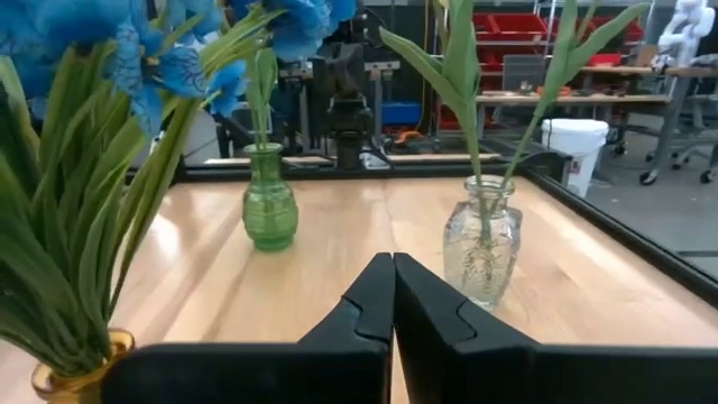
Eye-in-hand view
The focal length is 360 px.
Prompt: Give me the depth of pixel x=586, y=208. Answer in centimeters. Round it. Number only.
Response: 56

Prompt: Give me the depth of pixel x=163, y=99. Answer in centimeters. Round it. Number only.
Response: 10

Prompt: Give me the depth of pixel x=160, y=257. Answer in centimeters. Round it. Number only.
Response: 46

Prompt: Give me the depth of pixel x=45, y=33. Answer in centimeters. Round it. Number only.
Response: 8

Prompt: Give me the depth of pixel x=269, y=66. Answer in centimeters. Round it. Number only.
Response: 37

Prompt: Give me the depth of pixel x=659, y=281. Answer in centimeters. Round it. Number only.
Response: 40

